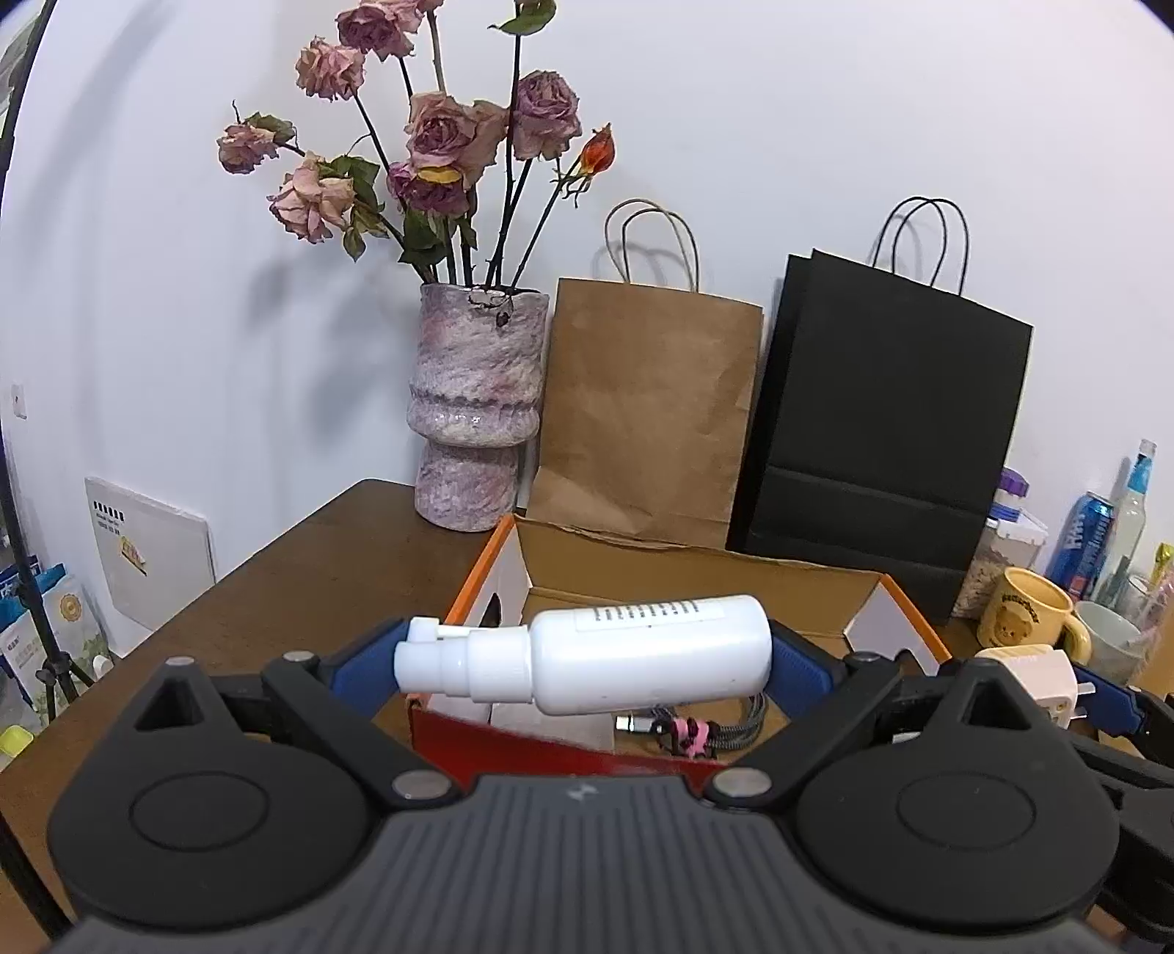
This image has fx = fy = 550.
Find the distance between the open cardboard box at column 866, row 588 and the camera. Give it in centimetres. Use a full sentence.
The camera is separated from the open cardboard box at column 866, row 588 by 42.1 centimetres.

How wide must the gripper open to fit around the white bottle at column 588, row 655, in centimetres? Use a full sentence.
The true width of the white bottle at column 588, row 655 is 2.7 centimetres.

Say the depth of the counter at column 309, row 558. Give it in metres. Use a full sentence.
Looking through the camera, the counter at column 309, row 558 is about 0.439 metres away.

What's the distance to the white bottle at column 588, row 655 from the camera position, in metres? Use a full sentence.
The white bottle at column 588, row 655 sits 0.124 metres from the camera.

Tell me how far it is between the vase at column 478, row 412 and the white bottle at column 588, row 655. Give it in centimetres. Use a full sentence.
A straight line from the vase at column 478, row 412 to the white bottle at column 588, row 655 would be 38.6 centimetres long.

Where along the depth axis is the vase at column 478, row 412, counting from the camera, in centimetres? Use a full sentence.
The vase at column 478, row 412 sits 48.2 centimetres from the camera.

